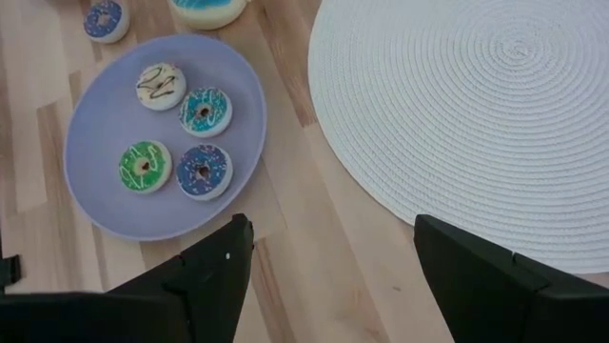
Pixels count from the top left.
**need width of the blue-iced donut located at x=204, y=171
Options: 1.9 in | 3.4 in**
1.9 in

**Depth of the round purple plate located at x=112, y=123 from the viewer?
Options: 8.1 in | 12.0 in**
12.0 in

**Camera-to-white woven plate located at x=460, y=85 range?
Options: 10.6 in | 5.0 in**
10.6 in

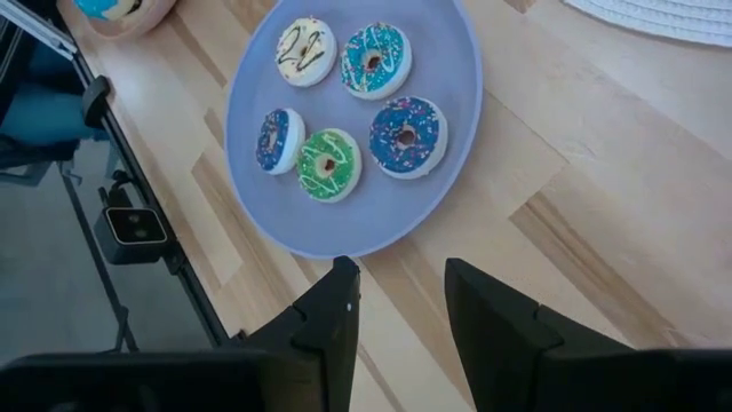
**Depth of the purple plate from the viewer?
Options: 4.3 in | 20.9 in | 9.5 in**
9.5 in

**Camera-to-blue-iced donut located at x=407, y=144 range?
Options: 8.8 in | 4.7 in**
8.8 in

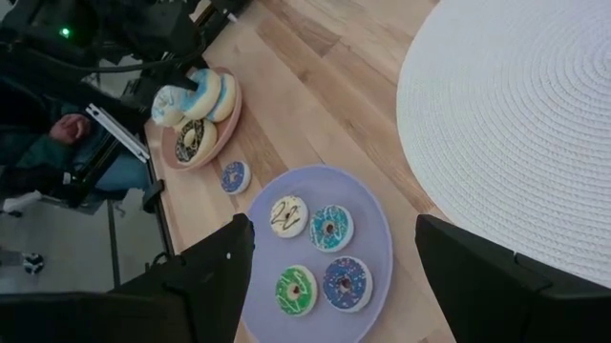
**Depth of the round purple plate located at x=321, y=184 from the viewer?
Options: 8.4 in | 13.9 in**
13.9 in

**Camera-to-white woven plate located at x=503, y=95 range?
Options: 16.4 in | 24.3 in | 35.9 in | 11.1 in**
11.1 in

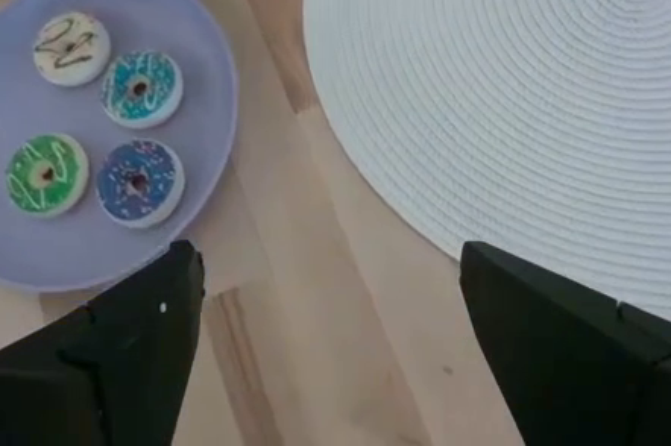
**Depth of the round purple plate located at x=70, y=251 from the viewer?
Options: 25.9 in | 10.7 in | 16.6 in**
10.7 in

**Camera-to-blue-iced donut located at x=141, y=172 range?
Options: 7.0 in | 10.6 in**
10.6 in

